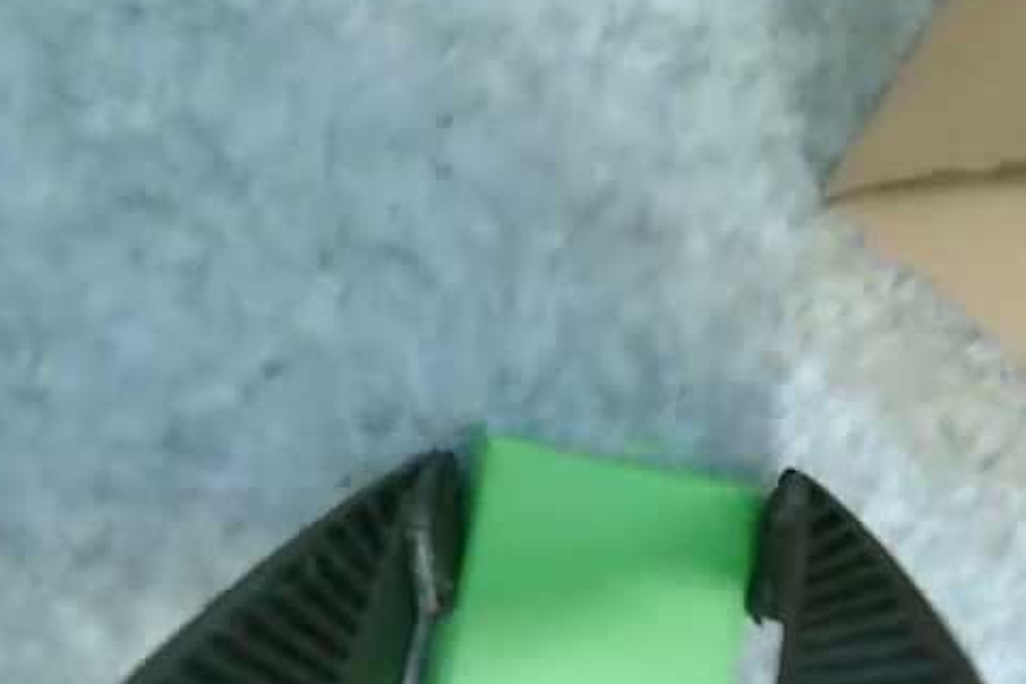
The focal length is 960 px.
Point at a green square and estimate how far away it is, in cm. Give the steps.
Location: (595, 605)
Opposite edges: (457, 588), (739, 638)
Size in pixels = √((739 − 457)² + (638 − 588)²) = 286 px
Actual size ≈ 2.9 cm
Distance from the camera = focal length × actual size / size in pixels = 960 × 2.9 / 286 = 9.7 cm
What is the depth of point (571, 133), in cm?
9.0
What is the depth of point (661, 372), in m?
0.09
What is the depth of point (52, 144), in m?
0.09
